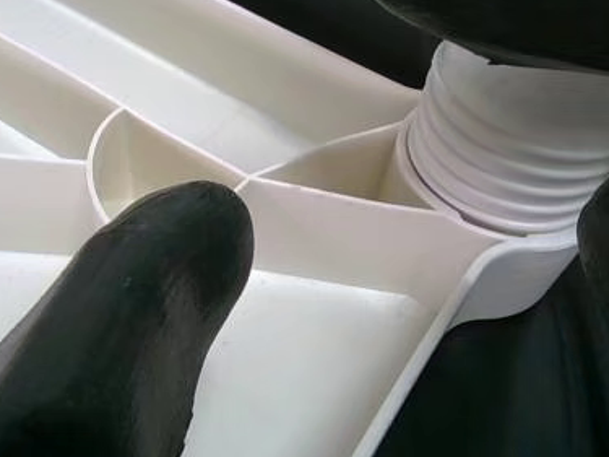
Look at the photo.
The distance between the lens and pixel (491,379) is 0.17 metres.
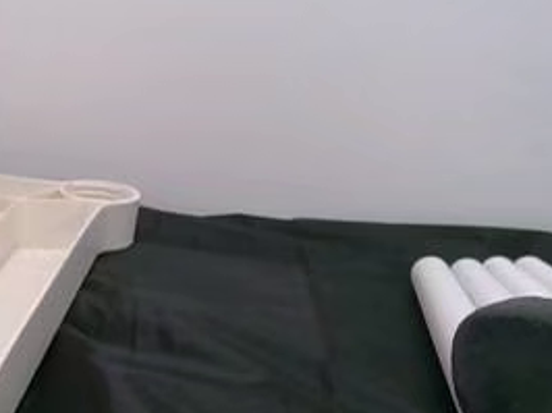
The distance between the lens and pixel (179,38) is 0.60 metres.
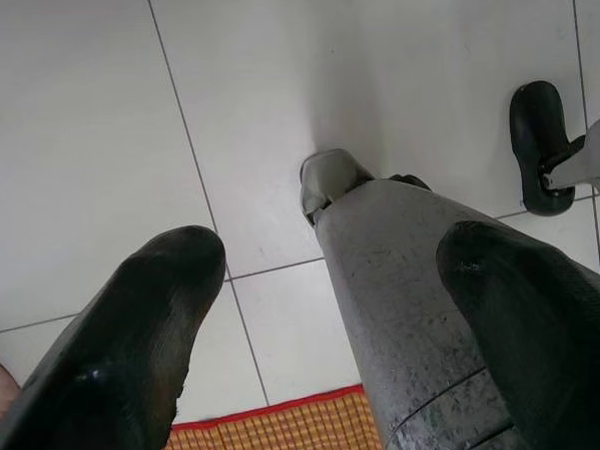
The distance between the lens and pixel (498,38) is 0.57 metres.
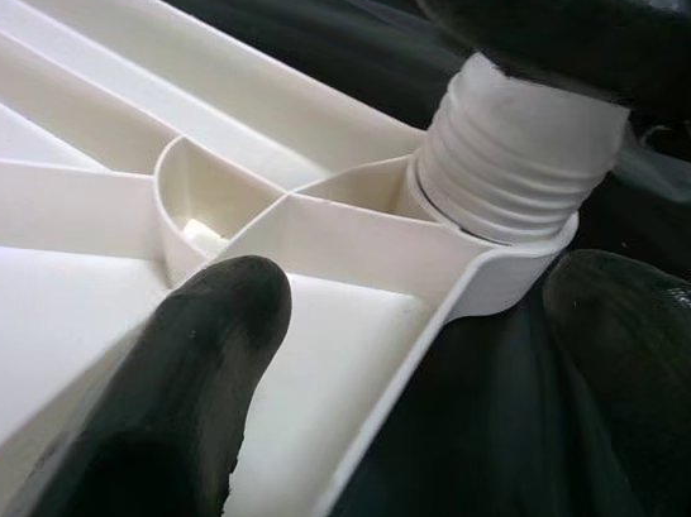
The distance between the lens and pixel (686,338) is 0.06 metres.
